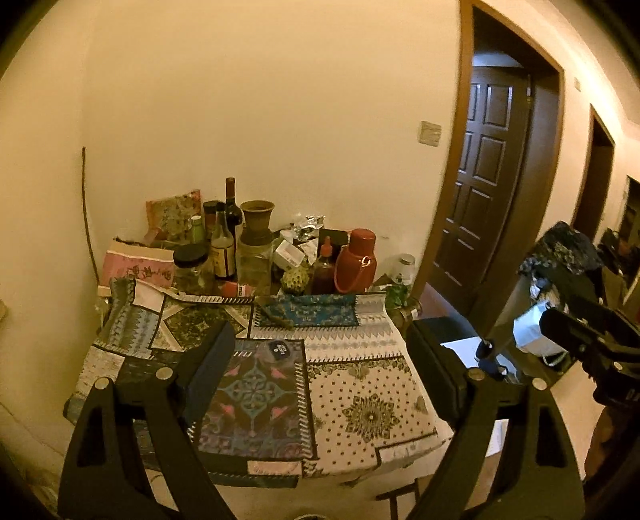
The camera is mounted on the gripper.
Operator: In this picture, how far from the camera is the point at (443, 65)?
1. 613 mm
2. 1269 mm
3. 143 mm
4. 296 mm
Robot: 1. 613 mm
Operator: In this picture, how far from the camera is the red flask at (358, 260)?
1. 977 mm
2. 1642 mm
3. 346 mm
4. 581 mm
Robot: 4. 581 mm
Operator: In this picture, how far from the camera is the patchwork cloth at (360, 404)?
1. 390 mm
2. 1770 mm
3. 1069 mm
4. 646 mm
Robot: 1. 390 mm
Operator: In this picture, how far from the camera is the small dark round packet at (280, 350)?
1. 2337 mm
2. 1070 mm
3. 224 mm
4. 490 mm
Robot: 4. 490 mm
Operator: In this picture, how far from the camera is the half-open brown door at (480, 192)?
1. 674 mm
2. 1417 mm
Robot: 2. 1417 mm
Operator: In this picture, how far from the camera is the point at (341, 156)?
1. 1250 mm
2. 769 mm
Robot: 2. 769 mm
